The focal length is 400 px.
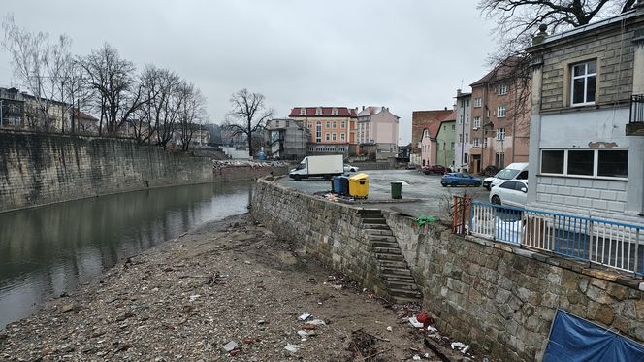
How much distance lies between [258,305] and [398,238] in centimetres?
449

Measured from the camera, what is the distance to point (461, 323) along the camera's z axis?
8844 mm

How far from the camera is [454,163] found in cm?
4819

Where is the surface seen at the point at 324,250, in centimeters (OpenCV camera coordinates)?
(9, 266, 1517)

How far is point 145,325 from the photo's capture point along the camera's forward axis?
9.59 m

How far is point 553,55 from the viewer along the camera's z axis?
11.1 m

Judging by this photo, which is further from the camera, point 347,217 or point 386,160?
point 386,160

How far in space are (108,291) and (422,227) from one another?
9.85 m

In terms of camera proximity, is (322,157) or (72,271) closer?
(72,271)

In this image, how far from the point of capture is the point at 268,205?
76.5ft

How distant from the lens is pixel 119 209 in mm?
30734

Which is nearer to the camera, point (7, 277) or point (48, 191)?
point (7, 277)

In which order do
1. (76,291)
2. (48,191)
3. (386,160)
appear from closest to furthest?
1. (76,291)
2. (48,191)
3. (386,160)

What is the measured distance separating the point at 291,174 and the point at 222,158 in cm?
3661

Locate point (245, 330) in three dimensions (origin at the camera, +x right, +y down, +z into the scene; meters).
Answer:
(-1.78, 3.49, 9.30)

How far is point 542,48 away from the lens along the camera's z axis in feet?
36.9

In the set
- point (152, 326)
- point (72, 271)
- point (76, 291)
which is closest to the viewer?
point (152, 326)

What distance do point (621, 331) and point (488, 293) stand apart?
8.60ft

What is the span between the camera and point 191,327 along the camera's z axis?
9.39m

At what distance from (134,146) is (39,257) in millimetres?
28937

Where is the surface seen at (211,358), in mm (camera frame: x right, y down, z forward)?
(-2221, 3582, 8031)

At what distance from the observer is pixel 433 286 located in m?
10.1

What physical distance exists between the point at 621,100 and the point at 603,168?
1.68 metres
